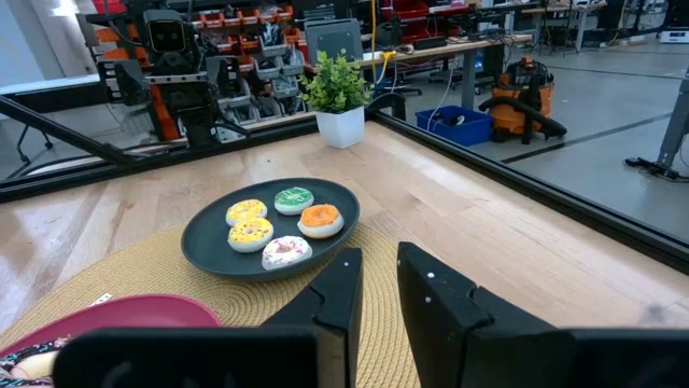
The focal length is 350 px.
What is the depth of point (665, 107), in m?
3.038
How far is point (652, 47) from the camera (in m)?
5.421
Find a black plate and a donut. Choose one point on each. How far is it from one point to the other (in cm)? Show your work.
Black plate: pixel (207, 249), depth ~ 37.1 cm
Donut: pixel (287, 249), depth ~ 34.0 cm
Offset across the image ~ 9.2 cm
Depth offset = 37.1 - 34.0 = 3.1 cm
Straight-line distance = sqrt(offset across the image**2 + depth offset**2) = sqrt(9.2**2 + 3.1**2) = 9.7 cm
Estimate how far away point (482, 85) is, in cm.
363.4
